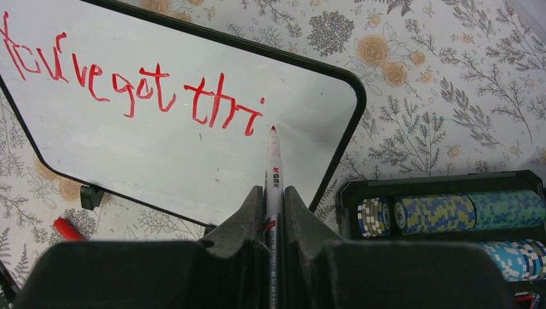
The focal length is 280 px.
please estimate depth for pixel (88, 183)
Reply in plain English.

Maybe 31.5 cm.

please estimate depth for pixel (310, 201)
Reply in plain English.

Maybe 24.3 cm.

please estimate depth for pixel (413, 126)
Reply in plain English.

Maybe 34.5 cm.

please estimate depth for pixel (141, 15)
Reply in plain English.

Maybe 17.3 cm.

